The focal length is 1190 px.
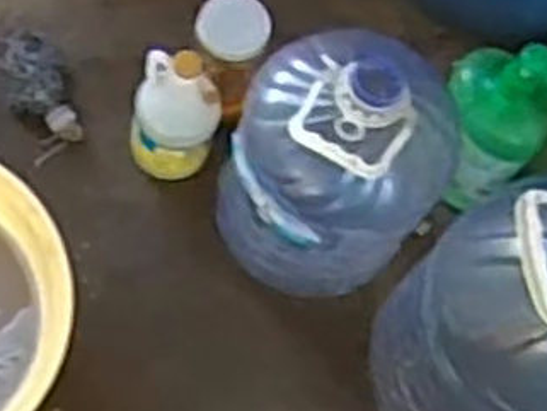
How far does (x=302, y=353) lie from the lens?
1261 millimetres

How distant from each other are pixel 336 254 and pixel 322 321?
162 millimetres

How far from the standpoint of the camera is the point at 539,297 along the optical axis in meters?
0.869

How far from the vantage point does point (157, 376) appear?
1.235 meters

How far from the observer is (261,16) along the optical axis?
119.4cm

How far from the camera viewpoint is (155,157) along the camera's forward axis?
1242mm

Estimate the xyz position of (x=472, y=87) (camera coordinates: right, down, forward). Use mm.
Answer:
(191, -116, 1206)

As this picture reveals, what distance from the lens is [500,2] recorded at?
4.005 ft

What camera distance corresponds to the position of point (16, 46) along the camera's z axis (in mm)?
1262

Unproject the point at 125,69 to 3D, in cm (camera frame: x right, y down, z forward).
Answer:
(-16.5, -15.3, 132.7)

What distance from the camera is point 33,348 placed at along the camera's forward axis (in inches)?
45.54

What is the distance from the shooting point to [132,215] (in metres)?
1.294

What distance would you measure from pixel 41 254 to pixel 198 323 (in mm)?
203

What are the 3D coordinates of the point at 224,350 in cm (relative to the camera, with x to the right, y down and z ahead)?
(-5.3, 15.0, 125.4)
